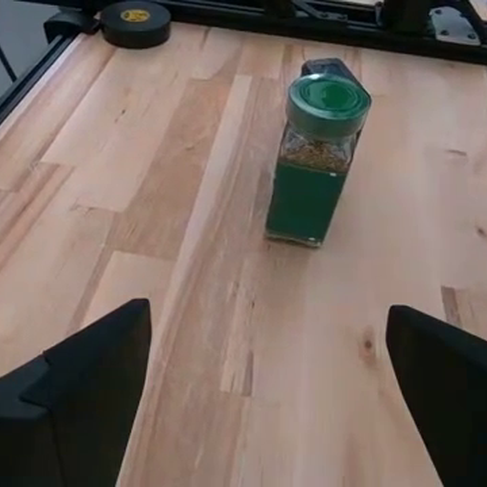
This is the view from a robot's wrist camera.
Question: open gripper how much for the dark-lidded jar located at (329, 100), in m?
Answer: I'd put it at 0.041 m.

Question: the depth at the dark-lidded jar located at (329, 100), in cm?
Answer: 23.7 cm or so.

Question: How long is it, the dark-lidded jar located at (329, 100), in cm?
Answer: About 11.1 cm, I think.

